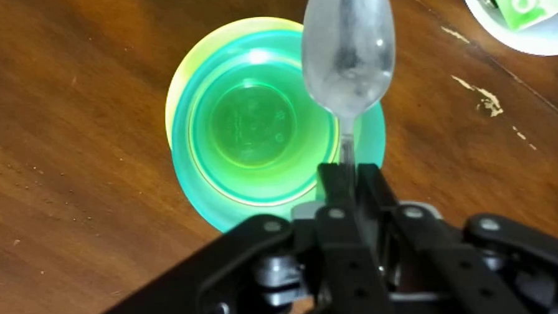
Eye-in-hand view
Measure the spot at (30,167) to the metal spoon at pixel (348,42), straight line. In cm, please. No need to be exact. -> 24 cm.
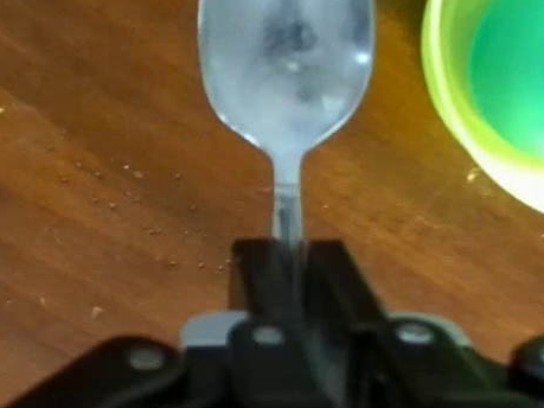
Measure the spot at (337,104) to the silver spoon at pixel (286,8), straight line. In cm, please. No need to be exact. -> 2 cm.
